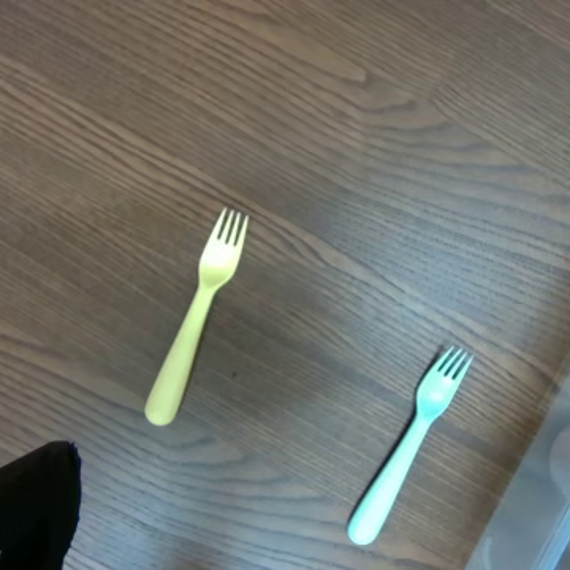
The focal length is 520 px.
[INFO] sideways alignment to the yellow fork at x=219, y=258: 3.2 inches to the left
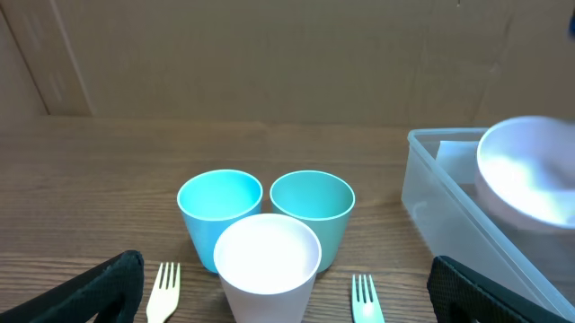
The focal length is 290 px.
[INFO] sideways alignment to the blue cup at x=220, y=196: 2.8 inches to the left
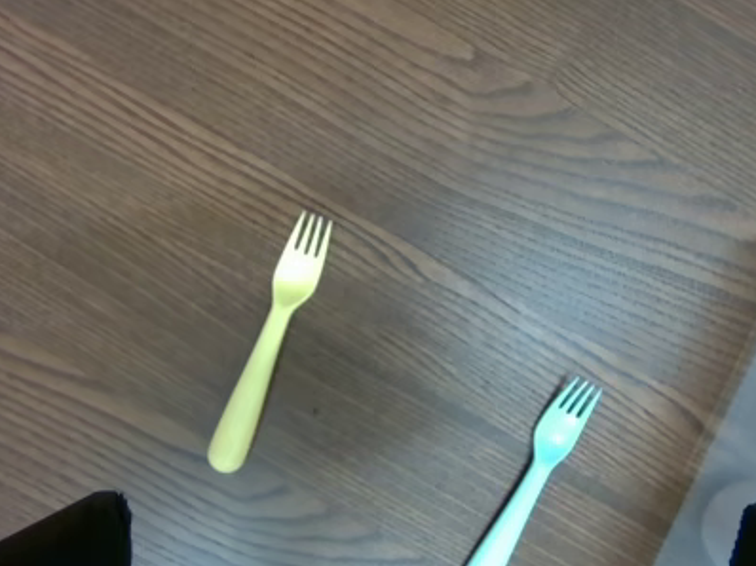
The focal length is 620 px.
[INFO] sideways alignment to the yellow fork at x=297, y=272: 3.2 inches to the left
